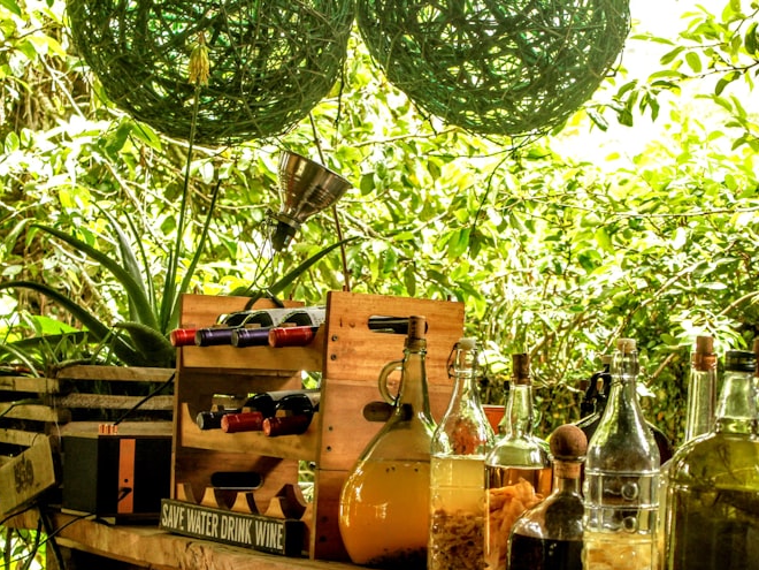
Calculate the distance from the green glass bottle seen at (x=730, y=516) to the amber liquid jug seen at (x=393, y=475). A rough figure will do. 0.7 meters
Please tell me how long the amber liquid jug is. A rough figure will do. 0.4 meters
